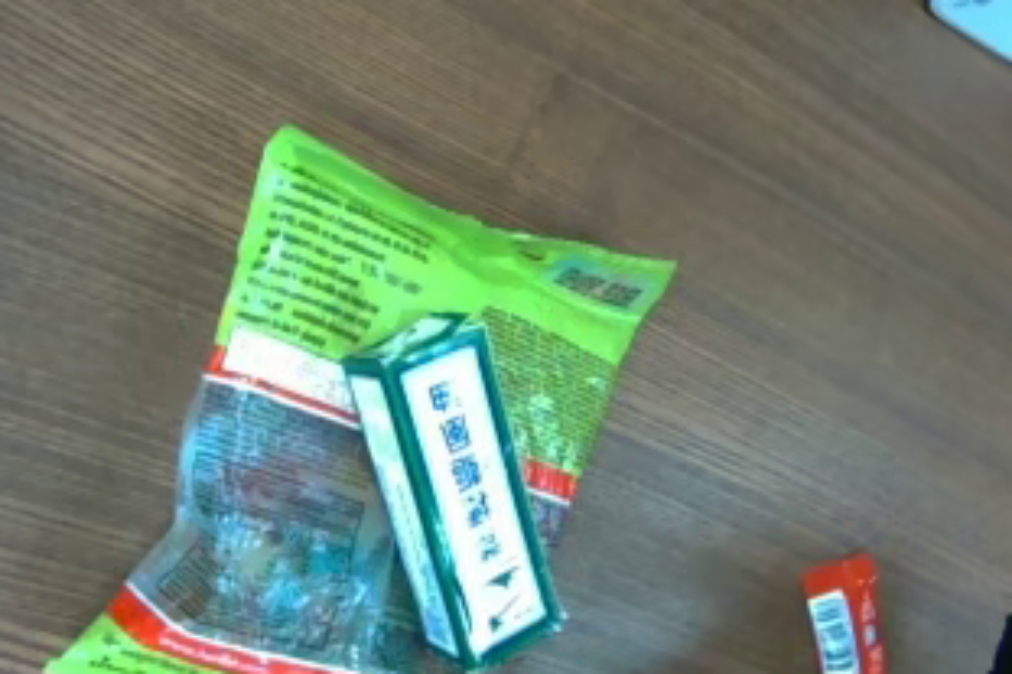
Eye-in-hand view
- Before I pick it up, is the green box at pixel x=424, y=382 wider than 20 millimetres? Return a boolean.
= true
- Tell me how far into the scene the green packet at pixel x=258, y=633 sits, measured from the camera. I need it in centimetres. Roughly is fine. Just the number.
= 28
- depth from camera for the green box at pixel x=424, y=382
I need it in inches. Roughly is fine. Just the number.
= 11
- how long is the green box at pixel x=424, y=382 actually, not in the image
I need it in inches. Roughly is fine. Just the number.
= 4
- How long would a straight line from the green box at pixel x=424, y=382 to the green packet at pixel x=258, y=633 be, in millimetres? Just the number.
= 80
